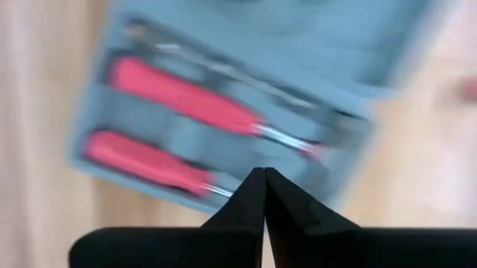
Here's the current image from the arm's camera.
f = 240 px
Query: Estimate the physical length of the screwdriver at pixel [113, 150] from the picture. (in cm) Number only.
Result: 9.8
